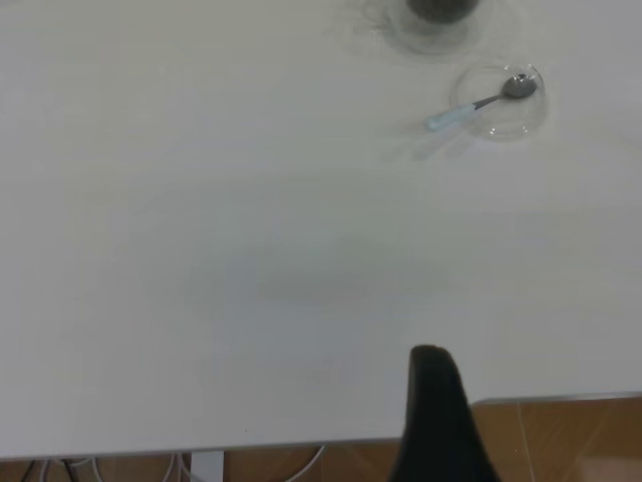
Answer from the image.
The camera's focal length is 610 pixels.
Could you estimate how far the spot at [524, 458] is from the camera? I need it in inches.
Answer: around 45.8 in
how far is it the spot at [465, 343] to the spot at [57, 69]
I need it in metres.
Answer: around 0.449 m
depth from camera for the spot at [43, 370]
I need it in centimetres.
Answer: around 46.7 cm
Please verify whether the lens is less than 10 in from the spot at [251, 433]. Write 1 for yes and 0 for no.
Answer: 0
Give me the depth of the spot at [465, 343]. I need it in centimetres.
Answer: around 47.9 cm
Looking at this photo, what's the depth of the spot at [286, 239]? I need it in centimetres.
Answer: around 51.5 cm
